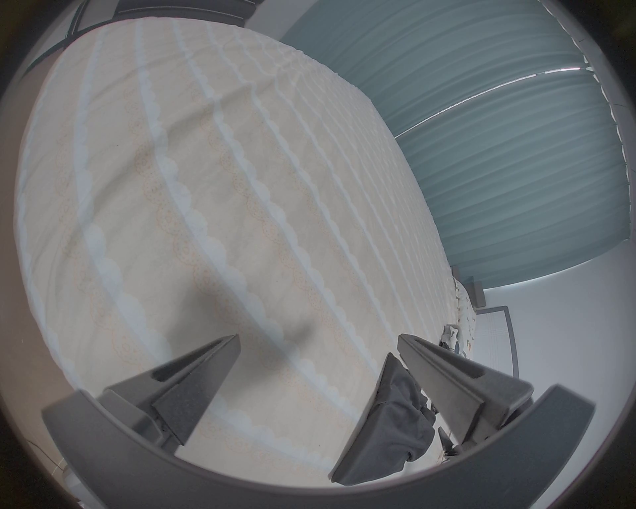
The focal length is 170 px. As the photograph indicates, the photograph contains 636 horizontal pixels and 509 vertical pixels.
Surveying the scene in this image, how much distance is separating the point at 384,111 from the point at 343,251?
60.56 inches

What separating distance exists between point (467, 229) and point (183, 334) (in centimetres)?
183.6

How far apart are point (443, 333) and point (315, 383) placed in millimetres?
740

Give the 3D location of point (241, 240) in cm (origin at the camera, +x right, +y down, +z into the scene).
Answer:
(-6.7, -1.2, 14.3)

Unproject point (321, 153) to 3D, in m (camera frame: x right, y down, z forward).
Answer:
(0.006, -0.171, 0.264)

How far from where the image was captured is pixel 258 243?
15.4cm

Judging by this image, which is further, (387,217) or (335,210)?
(387,217)

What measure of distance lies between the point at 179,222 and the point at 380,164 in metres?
0.550

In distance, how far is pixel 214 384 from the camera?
0.193ft

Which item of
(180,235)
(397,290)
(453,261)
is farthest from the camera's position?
(453,261)

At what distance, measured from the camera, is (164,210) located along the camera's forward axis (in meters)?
0.102

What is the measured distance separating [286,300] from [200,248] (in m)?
0.088

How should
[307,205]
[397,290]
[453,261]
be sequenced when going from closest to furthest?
1. [307,205]
2. [397,290]
3. [453,261]

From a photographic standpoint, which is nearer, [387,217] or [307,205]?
[307,205]

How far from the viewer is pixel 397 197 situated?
1.682 ft

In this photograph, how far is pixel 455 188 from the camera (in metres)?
1.122

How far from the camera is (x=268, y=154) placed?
18.6 centimetres

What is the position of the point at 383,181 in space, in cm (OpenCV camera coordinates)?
(18.5, -20.6, 44.5)

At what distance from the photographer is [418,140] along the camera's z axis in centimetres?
109.6

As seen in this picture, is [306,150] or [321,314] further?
[306,150]

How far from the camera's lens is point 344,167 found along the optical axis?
12.11 inches

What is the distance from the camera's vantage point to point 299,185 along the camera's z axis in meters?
0.209

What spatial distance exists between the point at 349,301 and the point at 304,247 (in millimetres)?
95
